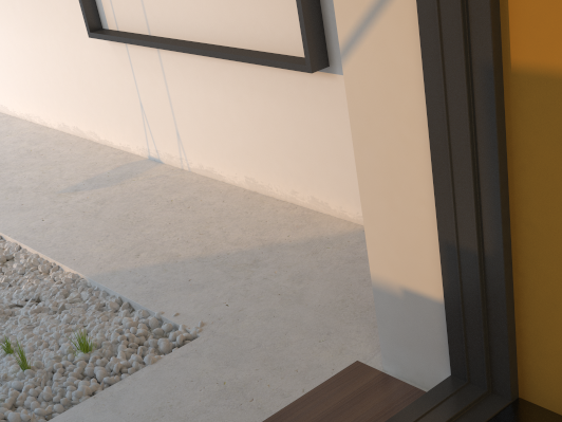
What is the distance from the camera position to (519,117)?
2.42 m

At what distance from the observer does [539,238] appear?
2.51 meters

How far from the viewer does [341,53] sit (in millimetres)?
2855

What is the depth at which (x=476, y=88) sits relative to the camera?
96.2 inches

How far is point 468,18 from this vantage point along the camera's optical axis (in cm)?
239

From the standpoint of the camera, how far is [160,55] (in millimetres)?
5277

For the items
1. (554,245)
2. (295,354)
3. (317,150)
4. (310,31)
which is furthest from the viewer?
(317,150)

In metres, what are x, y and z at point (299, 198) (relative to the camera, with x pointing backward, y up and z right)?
(-4.76, 0.06, 0.10)

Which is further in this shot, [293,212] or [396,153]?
[293,212]

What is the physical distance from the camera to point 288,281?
4.05 m

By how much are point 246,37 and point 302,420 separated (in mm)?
2219

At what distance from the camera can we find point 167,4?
499 centimetres

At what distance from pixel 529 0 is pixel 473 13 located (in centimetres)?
15

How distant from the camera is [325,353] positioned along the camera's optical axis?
3.46 m

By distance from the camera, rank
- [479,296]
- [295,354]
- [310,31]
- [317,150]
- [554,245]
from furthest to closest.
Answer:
1. [317,150]
2. [310,31]
3. [295,354]
4. [479,296]
5. [554,245]

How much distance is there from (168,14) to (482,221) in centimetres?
286

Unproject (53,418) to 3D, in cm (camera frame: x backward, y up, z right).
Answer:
(-338, -75, -83)

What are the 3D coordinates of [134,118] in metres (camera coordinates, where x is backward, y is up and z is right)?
(-5.79, 0.55, -0.88)

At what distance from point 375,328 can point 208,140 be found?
6.58 feet

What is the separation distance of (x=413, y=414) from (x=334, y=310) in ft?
3.25

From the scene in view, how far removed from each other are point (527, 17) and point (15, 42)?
5060mm

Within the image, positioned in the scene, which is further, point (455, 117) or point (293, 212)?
point (293, 212)

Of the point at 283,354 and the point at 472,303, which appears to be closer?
the point at 472,303
